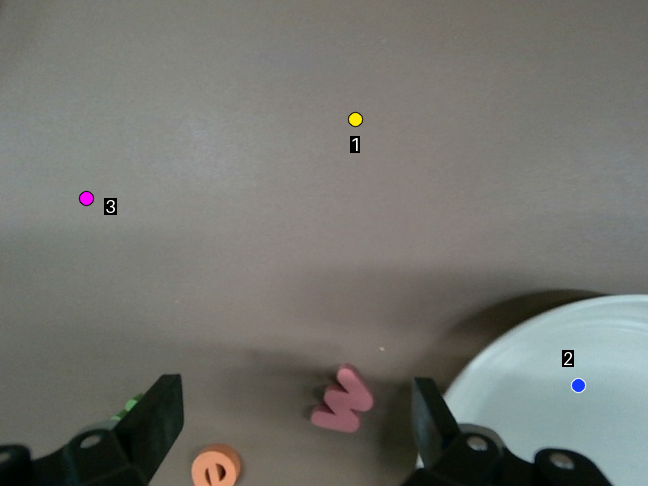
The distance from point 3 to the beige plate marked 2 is 29 cm.
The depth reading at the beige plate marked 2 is 20 cm.
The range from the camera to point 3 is 23 cm.
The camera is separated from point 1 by 21 cm.
